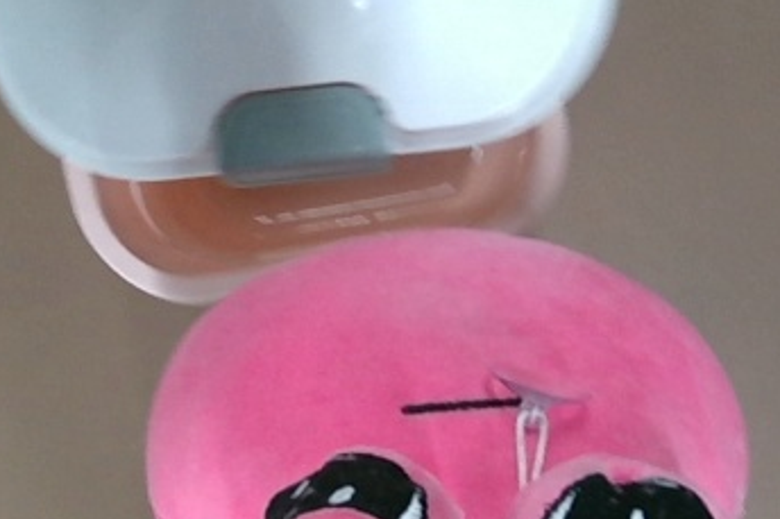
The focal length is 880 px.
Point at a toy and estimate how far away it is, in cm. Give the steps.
Position in the image: (465, 420)
Endpoints: (149, 454), (741, 499)
Size in the image = √((741 − 149)² + (499 − 454)²) = 594 px
Physical size ≈ 14.4 cm
Depth = focal length × physical size / size in the image = 880 × 14.4 / 594 = 21.3 cm
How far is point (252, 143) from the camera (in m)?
0.314
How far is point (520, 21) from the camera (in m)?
0.312
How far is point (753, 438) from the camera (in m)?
0.561
